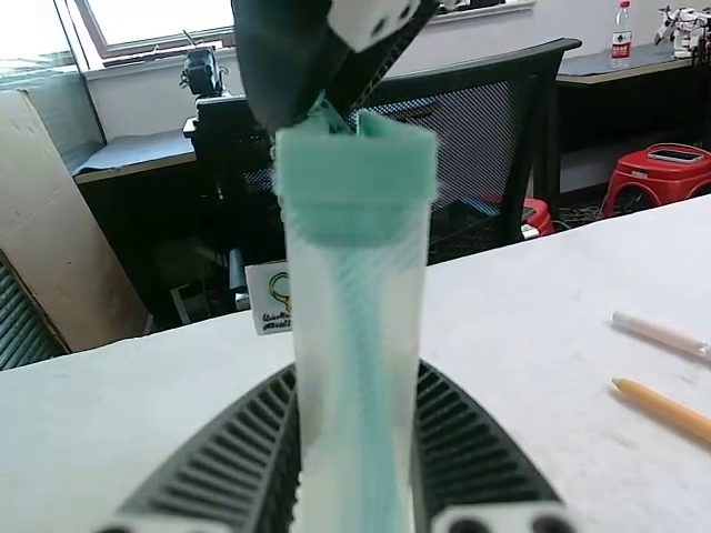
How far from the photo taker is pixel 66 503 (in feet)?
1.068

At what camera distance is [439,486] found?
0.088 meters

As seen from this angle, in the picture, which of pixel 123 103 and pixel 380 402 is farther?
pixel 123 103

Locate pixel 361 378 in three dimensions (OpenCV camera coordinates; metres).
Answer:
(0.001, 0.022, 0.102)

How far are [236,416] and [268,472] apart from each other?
1.5 centimetres

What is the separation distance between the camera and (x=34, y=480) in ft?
1.155

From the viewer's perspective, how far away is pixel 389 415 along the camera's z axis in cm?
10.6

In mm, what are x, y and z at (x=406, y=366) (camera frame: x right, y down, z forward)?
(10, 20, 105)

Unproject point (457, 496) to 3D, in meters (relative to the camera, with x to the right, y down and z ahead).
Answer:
(0.017, 0.038, 0.086)

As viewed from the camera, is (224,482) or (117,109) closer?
(224,482)

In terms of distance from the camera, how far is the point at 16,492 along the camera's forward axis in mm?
345

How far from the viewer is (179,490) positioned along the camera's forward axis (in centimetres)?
8.4

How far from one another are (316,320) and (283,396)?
0.021 metres

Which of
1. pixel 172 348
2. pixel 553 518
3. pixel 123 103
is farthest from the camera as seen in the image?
pixel 123 103

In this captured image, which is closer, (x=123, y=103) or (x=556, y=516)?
(x=556, y=516)

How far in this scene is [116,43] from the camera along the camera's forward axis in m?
2.170

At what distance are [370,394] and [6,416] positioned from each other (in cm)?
46.0

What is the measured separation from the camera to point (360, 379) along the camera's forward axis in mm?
102

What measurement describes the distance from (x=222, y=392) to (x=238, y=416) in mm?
303

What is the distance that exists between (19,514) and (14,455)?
71 millimetres

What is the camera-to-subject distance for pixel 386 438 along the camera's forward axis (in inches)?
4.23

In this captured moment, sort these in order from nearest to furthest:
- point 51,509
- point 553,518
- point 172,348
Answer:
point 553,518, point 51,509, point 172,348
